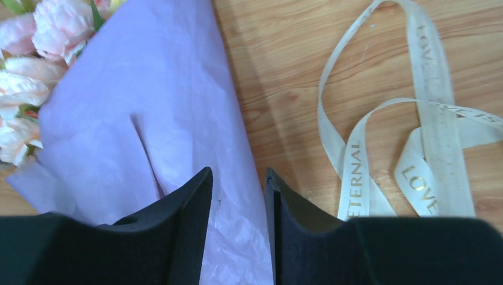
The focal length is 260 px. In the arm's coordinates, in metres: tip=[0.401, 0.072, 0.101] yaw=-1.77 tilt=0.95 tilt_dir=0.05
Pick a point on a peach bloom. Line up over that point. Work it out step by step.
Peach bloom: at (18, 29)
Going straight down, the gripper lands at: (256, 170)
Error right in the picture ≈ -0.236 m
Error up in the picture ≈ 0.130 m
Picture right, in the arm's axes = (cos(yaw), sin(yaw)) = (cos(-1.77), sin(-1.77)) = (-0.198, -0.980)
Picture up, in the arm's axes = (-sin(yaw), cos(yaw)) = (0.980, -0.198)
Move = error right * picture right + error up * picture up = -0.236 * (-0.198, -0.980) + 0.130 * (0.980, -0.198) = (0.174, 0.206) m
Goal = tip + move = (0.401, 0.072) + (0.174, 0.206) = (0.575, 0.278) m
Distance to move = sqrt(0.174^2 + 0.206^2) = 0.270 m
Lined up already (within 0.02 m)? 0.270 >= 0.02, so no
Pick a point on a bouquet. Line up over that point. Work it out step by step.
Bouquet: at (121, 114)
Going straight down, the gripper lands at: (256, 170)
Error right in the picture ≈ -0.100 m
Error up in the picture ≈ 0.040 m
Picture right, in the arm's axes = (cos(yaw), sin(yaw)) = (cos(-1.77), sin(-1.77)) = (-0.198, -0.980)
Picture up, in the arm's axes = (-sin(yaw), cos(yaw)) = (0.980, -0.198)
Move = error right * picture right + error up * picture up = -0.100 * (-0.198, -0.980) + 0.040 * (0.980, -0.198) = (0.059, 0.090) m
Goal = tip + move = (0.401, 0.072) + (0.059, 0.090) = (0.460, 0.162) m
Distance to move = sqrt(0.059^2 + 0.090^2) = 0.108 m
Lined up already (within 0.02 m)? 0.108 >= 0.02, so no
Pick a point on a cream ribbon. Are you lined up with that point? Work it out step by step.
Cream ribbon: at (437, 193)
Going straight down, the gripper lands at: (256, 170)
Error right in the picture ≈ 0.126 m
Error up in the picture ≈ -0.016 m
Picture right, in the arm's axes = (cos(yaw), sin(yaw)) = (cos(-1.77), sin(-1.77)) = (-0.198, -0.980)
Picture up, in the arm's axes = (-sin(yaw), cos(yaw)) = (0.980, -0.198)
Move = error right * picture right + error up * picture up = 0.126 * (-0.198, -0.980) + (-0.016) * (0.980, -0.198) = (-0.041, -0.120) m
Goal = tip + move = (0.401, 0.072) + (-0.041, -0.120) = (0.360, -0.048) m
Distance to move = sqrt((-0.041)^2 + (-0.120)^2) = 0.127 m
Lined up (within 0.02 m)? 0.127 >= 0.02, so no
